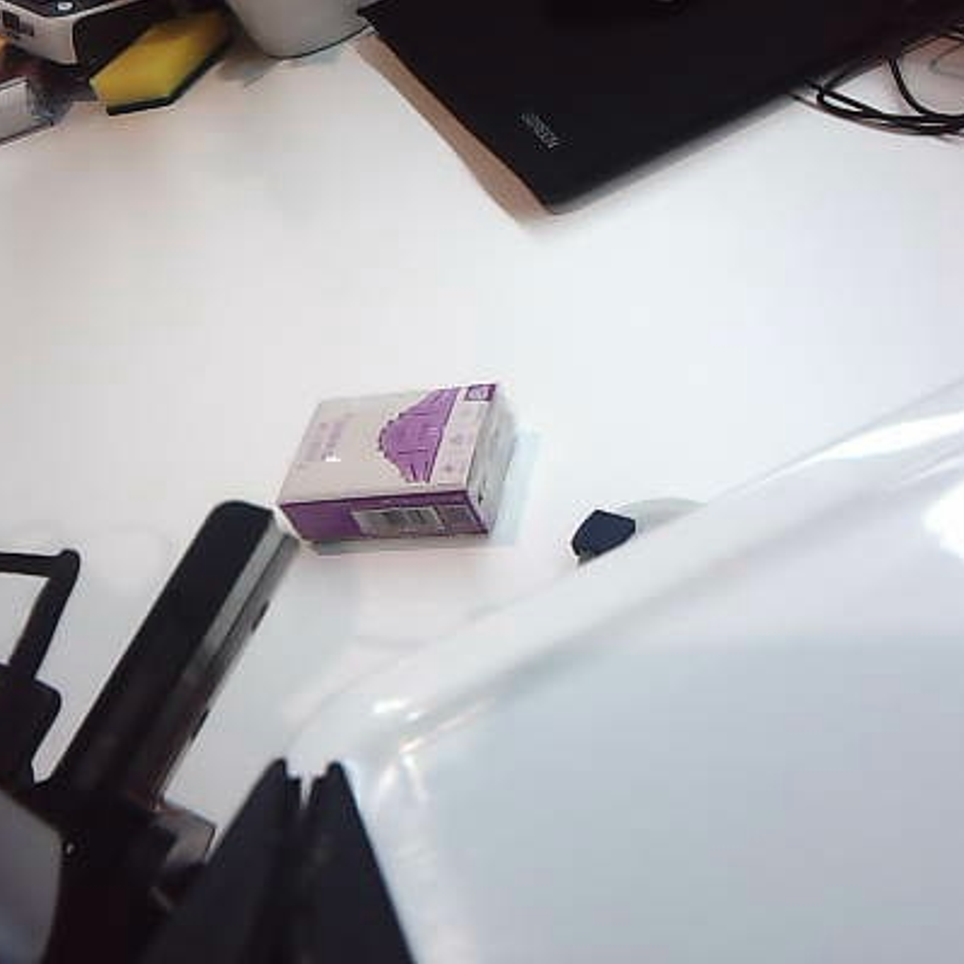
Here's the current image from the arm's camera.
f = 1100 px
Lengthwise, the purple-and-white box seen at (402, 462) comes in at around 80 mm.
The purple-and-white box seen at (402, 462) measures 54 mm across.
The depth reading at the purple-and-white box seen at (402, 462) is 386 mm.
